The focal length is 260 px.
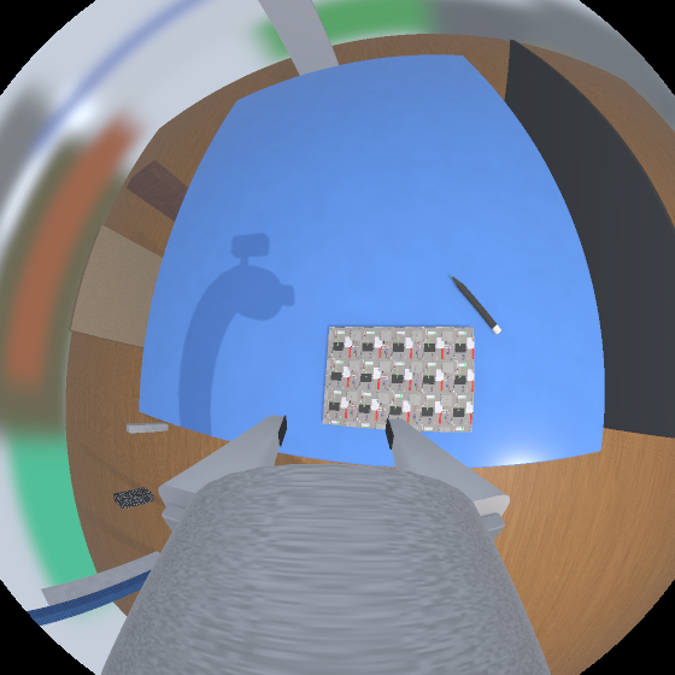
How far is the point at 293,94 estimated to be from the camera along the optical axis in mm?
707

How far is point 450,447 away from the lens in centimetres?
35.8

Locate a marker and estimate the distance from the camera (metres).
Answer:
[477, 305], 0.377 metres

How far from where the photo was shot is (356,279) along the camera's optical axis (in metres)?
0.461

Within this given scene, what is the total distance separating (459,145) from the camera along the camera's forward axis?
17.88 inches

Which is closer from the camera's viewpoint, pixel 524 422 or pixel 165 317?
pixel 524 422

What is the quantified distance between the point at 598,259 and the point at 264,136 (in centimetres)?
114.0

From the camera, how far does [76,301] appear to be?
2.728 feet

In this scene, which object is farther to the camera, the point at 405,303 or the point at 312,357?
the point at 312,357

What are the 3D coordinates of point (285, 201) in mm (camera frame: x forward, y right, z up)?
(556, -126, 327)

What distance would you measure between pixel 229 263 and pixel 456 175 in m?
0.559

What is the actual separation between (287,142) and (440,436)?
2.784ft

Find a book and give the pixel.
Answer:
[400, 377]

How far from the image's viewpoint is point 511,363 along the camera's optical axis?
35.4cm

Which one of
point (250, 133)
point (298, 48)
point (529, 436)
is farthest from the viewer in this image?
point (298, 48)

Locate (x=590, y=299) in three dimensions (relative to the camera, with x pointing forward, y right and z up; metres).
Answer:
(0.318, 0.477, 0.072)

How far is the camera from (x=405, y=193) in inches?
18.41

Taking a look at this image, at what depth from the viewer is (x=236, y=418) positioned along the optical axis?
1.569ft

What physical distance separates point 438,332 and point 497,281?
148mm
